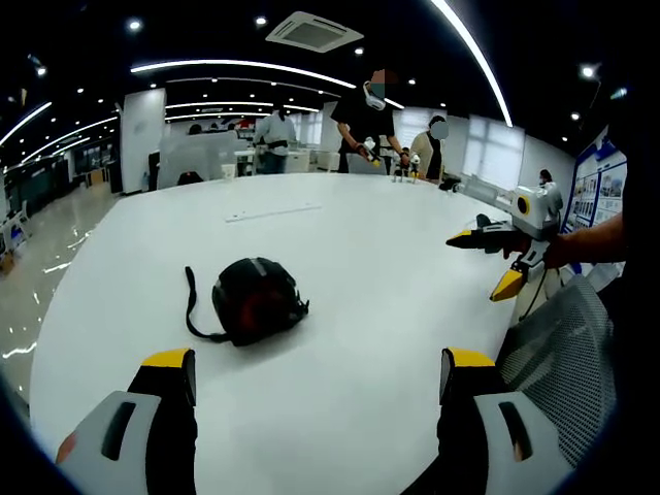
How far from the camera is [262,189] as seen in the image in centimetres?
84.8

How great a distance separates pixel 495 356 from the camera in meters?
0.21

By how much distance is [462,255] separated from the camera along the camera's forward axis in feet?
1.61

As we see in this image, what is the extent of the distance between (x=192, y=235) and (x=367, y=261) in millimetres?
388

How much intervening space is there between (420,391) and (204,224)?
0.56 metres

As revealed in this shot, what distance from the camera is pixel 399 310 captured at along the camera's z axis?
0.29 m

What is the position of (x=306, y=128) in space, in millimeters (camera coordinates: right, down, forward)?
(-551, -3673, 5773)

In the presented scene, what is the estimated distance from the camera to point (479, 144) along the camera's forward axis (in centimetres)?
408.6

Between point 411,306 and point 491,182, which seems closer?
point 411,306

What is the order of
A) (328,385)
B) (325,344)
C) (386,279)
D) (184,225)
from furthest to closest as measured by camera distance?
(184,225) → (386,279) → (325,344) → (328,385)

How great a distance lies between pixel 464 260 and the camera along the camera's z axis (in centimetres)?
46.3

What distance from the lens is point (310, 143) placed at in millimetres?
5865

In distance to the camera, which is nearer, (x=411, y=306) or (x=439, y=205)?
(x=411, y=306)

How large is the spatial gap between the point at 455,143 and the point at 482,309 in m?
6.18

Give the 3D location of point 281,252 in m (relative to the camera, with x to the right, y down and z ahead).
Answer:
(-0.084, 0.001, 0.409)

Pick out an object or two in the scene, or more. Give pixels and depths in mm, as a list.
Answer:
- tape measure (256, 299): 189 mm

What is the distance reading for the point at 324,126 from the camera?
5704 millimetres

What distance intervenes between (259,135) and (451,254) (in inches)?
117.62
